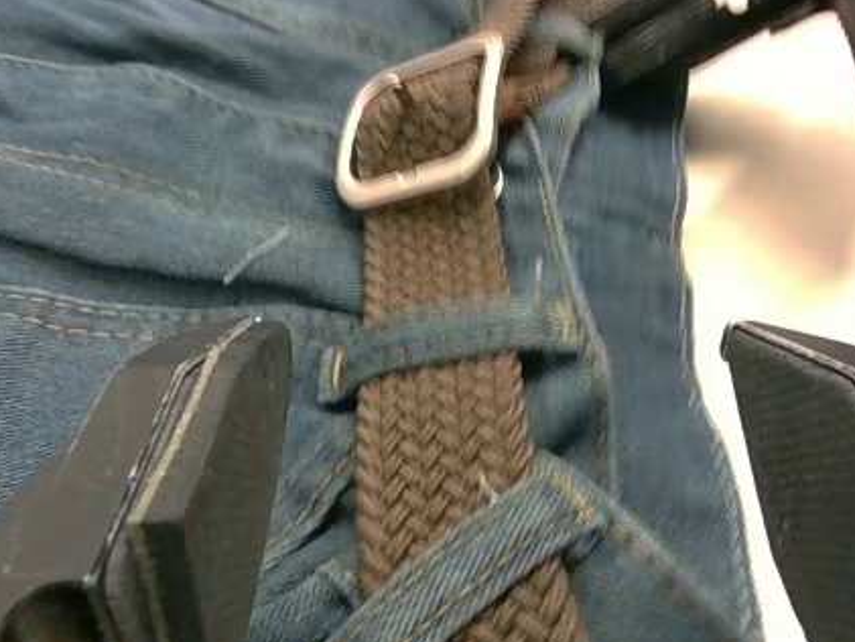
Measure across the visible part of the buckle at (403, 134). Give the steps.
True size ≈ 4.1 cm
Edge pixels: (338, 161), (497, 97)
Size in the image = sqrt((497 - 338)^2 + (161 - 97)^2) = 171 px
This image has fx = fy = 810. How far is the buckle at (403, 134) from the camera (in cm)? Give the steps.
Depth = focal length * true size / size in the image = 810 * 4.1 / 171 = 19.4 cm
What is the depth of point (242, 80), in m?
0.239
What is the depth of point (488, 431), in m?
0.150
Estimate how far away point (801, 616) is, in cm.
8.9
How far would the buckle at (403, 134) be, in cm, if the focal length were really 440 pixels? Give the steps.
Depth = focal length * true size / size in the image = 440 * 4.1 / 171 = 10.5 cm
